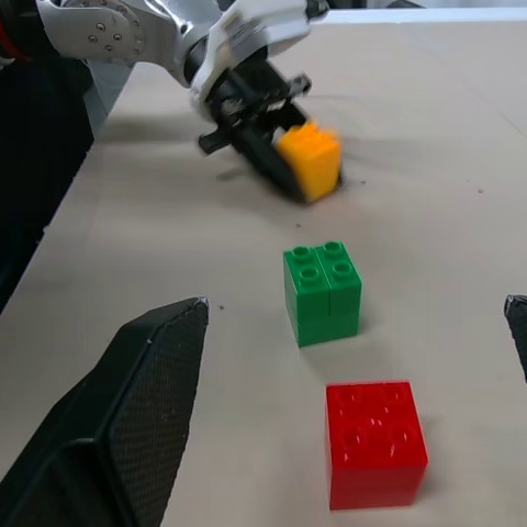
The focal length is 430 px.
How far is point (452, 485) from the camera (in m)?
0.158
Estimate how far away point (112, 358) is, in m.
0.068
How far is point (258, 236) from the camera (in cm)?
26.5
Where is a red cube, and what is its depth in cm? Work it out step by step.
Pixel: (377, 452)
Edges: (372, 383), (380, 506)
Size in the image = √((380 − 372)² + (506 − 383)²) = 123 px
Real size ≈ 4.3 cm
Distance from the camera = focal length × real size / size in the image = 430 × 4.3 / 123 = 15.0 cm
